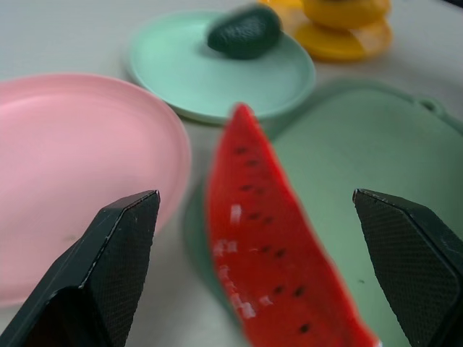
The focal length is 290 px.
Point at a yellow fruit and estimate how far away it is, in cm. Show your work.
Pixel: (346, 11)
Edges: (305, 14), (385, 14)
Span in the image = 385 - 305 = 80 px
Physical span ~ 10.3 cm
Distance = focal length * physical span / span in the image = 290 * 10.3 / 80 = 37.3 cm
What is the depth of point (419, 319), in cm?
6.6
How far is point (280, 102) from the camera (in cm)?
28.2
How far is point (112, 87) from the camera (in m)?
0.25
